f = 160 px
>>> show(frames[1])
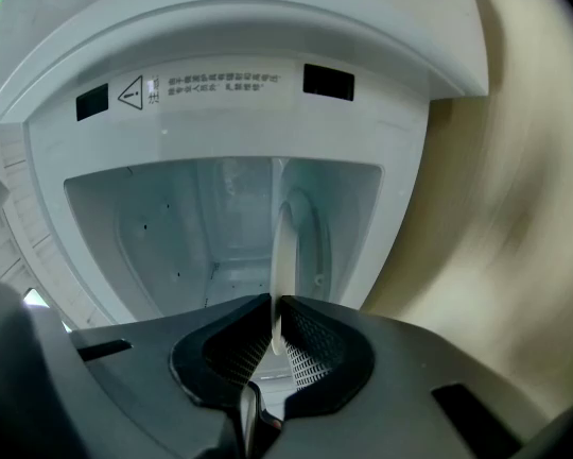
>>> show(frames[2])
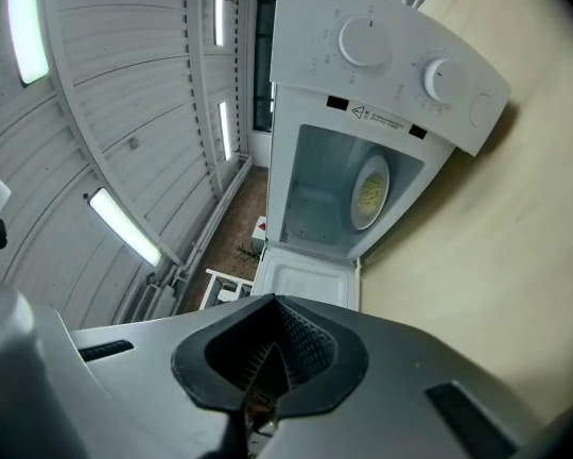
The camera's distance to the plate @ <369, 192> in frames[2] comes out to 29.4 centimetres.
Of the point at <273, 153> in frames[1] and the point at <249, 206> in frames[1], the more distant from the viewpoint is the point at <249, 206> in frames[1].
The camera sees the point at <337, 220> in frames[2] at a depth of 48.3 centimetres.
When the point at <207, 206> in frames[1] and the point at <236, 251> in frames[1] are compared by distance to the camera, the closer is the point at <207, 206> in frames[1].
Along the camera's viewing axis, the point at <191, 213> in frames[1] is 28.9 centimetres out.
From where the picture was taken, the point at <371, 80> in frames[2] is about 9.6 centimetres away.
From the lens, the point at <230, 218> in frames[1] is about 34.6 centimetres away.
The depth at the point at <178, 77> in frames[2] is 145.7 centimetres.
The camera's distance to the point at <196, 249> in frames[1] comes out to 31.1 centimetres.
